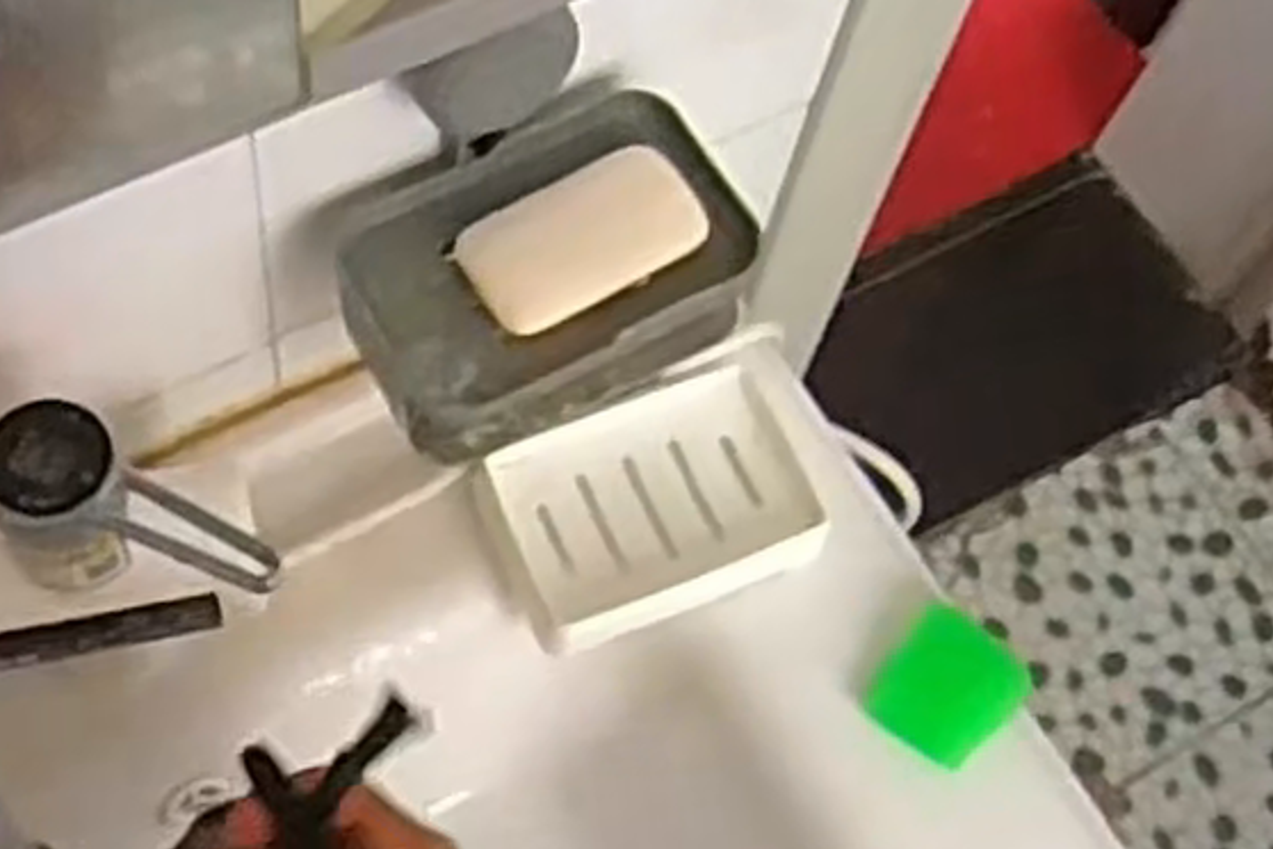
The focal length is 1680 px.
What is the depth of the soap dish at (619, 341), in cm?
59.5
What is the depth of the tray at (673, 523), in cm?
68.2
